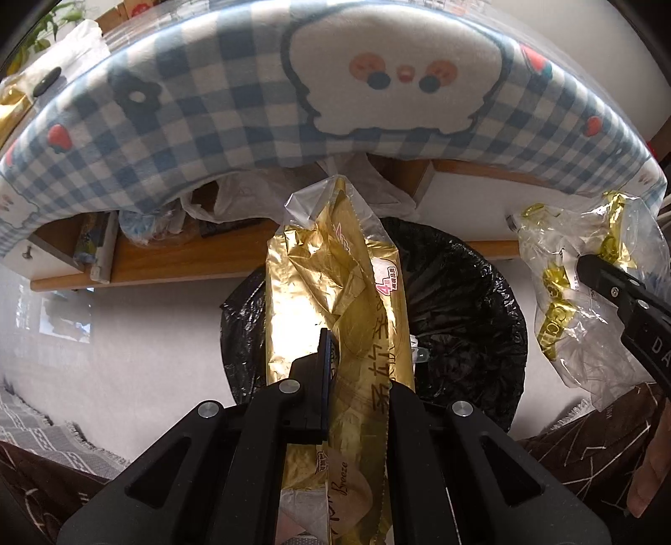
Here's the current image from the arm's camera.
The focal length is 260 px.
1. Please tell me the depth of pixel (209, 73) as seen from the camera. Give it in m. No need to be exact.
Its depth is about 0.08 meters.
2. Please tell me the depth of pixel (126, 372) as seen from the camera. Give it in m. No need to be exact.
Its depth is about 0.41 meters.
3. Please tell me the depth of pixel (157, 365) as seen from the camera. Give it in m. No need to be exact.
Its depth is about 0.43 meters.
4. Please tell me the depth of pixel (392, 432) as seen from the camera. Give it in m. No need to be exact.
Its depth is about 0.06 meters.
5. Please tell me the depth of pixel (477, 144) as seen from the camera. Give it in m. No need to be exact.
Its depth is about 0.13 meters.
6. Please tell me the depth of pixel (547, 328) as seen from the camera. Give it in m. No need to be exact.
Its depth is about 0.10 meters.
